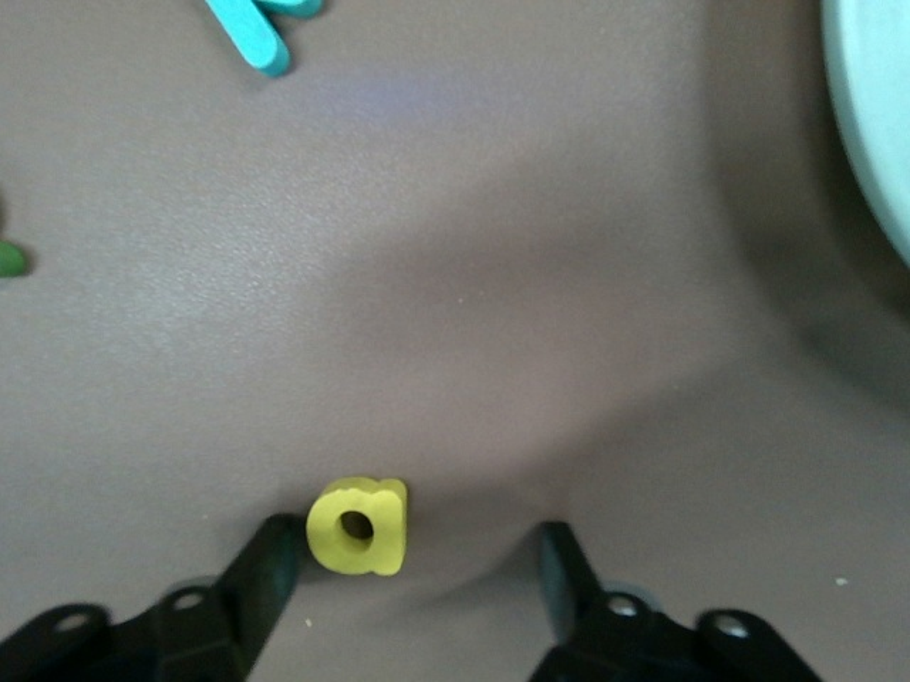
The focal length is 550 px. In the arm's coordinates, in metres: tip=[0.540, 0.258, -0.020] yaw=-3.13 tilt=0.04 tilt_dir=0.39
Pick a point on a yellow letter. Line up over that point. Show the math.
Yellow letter: at (359, 526)
Where the gripper would land: (422, 543)
Error right in the image ~ -0.016 m
Error up in the image ~ 0.011 m
Image right, in the arm's axes = (cos(yaw), sin(yaw)) = (cos(-3.13), sin(-3.13)) = (-1.000, -0.012)
Image up, in the arm's axes = (-sin(yaw), cos(yaw)) = (0.012, -1.000)
Move = error right * image right + error up * image up = -0.016 * (-1.000, -0.012) + 0.011 * (0.012, -1.000) = (0.016, -0.011) m
Goal = tip + move = (0.540, 0.258) + (0.016, -0.011) = (0.556, 0.247) m
Length of the move = sqrt(0.016**2 + (-0.011)**2) = 0.019 m
Lined up before moving (within 0.02 m)? 0.019 < 0.02, so yes
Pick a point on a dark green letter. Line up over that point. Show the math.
Dark green letter: at (9, 259)
Where the gripper would land: (422, 543)
Error right in the image ~ -0.098 m
Error up in the image ~ 0.084 m
Image right, in the arm's axes = (cos(yaw), sin(yaw)) = (cos(-3.13), sin(-3.13)) = (-1.000, -0.012)
Image up, in the arm's axes = (-sin(yaw), cos(yaw)) = (0.012, -1.000)
Move = error right * image right + error up * image up = -0.098 * (-1.000, -0.012) + 0.084 * (0.012, -1.000) = (0.099, -0.083) m
Goal = tip + move = (0.540, 0.258) + (0.099, -0.083) = (0.639, 0.175) m
Length of the move = sqrt(0.099**2 + (-0.083)**2) = 0.129 m
Lined up before moving (within 0.02 m)? 0.129 >= 0.02, so no
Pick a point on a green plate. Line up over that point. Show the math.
Green plate: at (875, 114)
Where the gripper would land: (422, 543)
Error right in the image ~ 0.093 m
Error up in the image ~ 0.109 m
Image right, in the arm's axes = (cos(yaw), sin(yaw)) = (cos(-3.13), sin(-3.13)) = (-1.000, -0.012)
Image up, in the arm's axes = (-sin(yaw), cos(yaw)) = (0.012, -1.000)
Move = error right * image right + error up * image up = 0.093 * (-1.000, -0.012) + 0.109 * (0.012, -1.000) = (-0.092, -0.110) m
Goal = tip + move = (0.540, 0.258) + (-0.092, -0.110) = (0.448, 0.148) m
Length of the move = sqrt((-0.092)**2 + (-0.110)**2) = 0.143 m
Lined up before moving (within 0.02 m)? 0.143 >= 0.02, so no
